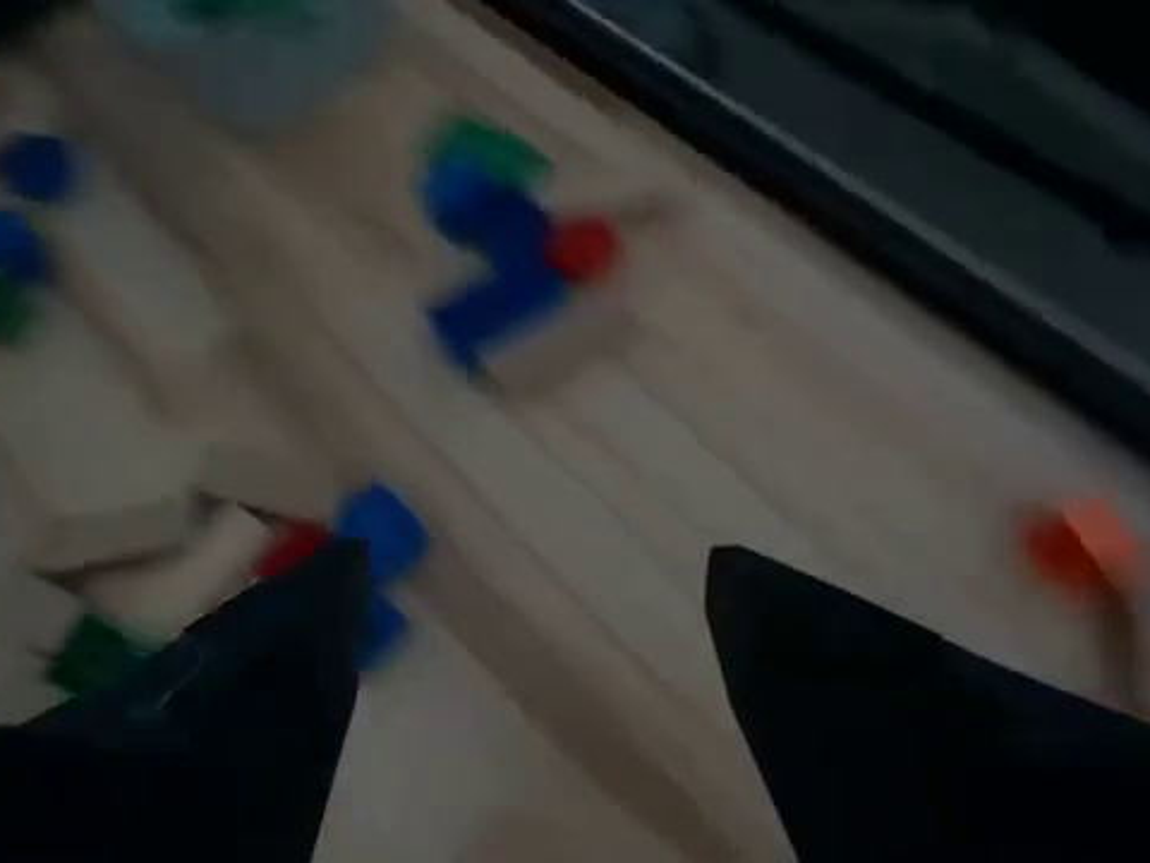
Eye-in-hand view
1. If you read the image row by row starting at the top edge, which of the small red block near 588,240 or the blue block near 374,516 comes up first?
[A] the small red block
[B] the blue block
A
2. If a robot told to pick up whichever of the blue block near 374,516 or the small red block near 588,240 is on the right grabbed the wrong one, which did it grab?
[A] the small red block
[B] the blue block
B
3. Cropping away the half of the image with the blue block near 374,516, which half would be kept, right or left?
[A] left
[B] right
B
